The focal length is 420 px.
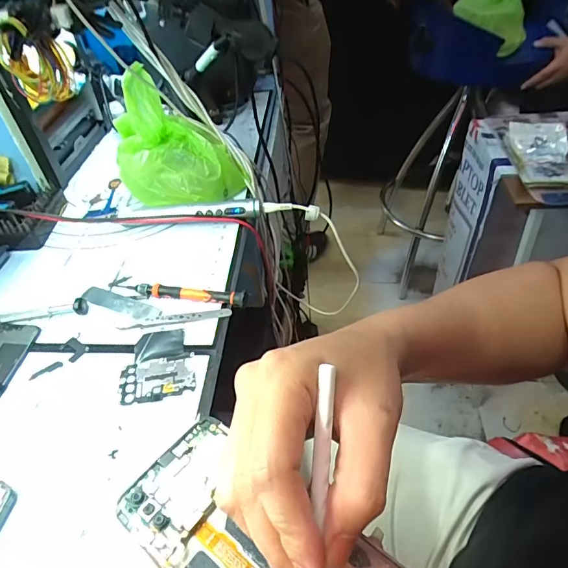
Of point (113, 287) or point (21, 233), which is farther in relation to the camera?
point (21, 233)

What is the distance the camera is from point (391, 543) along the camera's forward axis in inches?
17.81

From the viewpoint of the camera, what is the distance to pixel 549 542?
267 mm

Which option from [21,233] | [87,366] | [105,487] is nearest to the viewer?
[105,487]

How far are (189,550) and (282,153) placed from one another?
731 mm

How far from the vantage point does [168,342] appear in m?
0.39

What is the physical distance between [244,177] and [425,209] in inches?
50.51

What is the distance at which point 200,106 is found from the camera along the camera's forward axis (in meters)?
0.53

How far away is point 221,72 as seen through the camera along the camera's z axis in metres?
0.71

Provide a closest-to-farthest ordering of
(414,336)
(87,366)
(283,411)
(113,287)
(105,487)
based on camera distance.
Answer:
(283,411)
(414,336)
(105,487)
(87,366)
(113,287)

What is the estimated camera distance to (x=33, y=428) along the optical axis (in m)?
0.34

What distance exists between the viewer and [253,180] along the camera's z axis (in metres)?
0.56

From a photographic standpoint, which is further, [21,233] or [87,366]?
[21,233]

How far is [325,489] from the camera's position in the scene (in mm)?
184

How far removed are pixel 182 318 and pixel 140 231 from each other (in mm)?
157

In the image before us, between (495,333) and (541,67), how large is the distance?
0.93 metres

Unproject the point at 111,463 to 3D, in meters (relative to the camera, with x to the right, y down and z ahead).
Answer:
(-0.130, 0.135, 0.319)

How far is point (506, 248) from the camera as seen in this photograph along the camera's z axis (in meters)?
1.09

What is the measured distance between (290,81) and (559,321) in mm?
664

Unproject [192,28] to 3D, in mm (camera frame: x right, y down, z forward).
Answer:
(-138, -384, 636)

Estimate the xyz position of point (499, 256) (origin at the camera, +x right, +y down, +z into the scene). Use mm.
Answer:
(587, -75, 1154)

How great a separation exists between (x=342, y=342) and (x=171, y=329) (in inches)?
8.90

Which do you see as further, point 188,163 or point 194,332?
point 188,163
